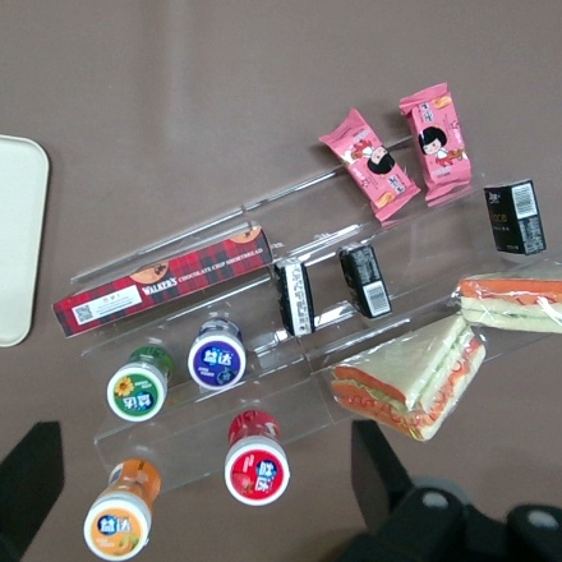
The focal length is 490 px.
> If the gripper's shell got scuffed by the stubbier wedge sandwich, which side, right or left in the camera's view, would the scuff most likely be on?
Right.
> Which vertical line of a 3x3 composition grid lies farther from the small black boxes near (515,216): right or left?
Left.
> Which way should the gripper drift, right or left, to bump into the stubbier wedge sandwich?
Right.
